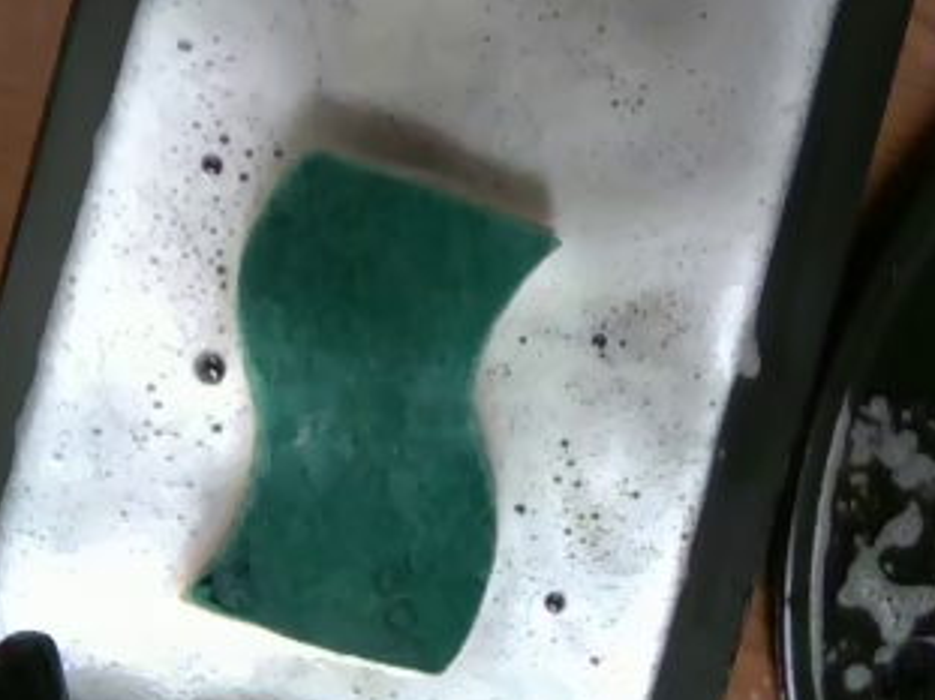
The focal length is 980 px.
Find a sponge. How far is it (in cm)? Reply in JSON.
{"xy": [380, 410], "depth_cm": 23.6}
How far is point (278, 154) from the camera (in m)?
0.244
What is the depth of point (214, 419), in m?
0.245
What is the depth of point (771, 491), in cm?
26.4
